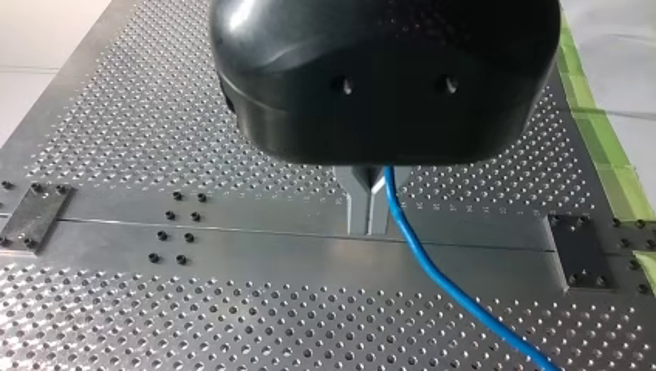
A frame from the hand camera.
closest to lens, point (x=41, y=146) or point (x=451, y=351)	Point (x=451, y=351)
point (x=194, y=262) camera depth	51.5 cm
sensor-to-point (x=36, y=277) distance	49.8 cm
